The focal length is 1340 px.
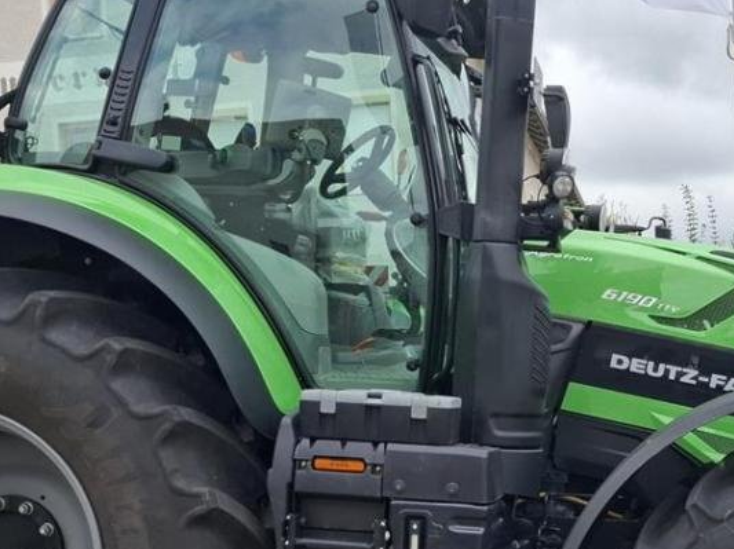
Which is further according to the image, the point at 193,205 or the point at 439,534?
the point at 193,205

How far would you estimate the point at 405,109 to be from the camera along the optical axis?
157 inches

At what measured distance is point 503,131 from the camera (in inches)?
140

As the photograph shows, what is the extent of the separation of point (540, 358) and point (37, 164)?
169 centimetres

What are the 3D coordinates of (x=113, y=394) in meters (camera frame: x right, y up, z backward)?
(-0.66, -0.32, -3.56)

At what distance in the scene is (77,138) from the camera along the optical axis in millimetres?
4191

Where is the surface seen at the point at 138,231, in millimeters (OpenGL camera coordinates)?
(-618, 112, -3724)

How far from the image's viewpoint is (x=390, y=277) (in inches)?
156

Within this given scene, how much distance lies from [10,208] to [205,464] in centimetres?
90

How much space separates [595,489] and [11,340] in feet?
5.64

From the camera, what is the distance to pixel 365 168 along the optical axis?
4.01 metres

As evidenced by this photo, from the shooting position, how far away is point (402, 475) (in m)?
3.45

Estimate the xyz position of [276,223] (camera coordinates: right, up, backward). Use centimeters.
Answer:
(-26, 15, -399)

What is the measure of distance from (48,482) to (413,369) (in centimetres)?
110

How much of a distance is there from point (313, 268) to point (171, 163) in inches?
20.7

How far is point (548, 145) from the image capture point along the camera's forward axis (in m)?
4.37

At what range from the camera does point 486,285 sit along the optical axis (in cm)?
357

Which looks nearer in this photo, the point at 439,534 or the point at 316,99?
the point at 439,534

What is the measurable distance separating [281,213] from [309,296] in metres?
0.26

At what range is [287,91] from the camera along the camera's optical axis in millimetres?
4053
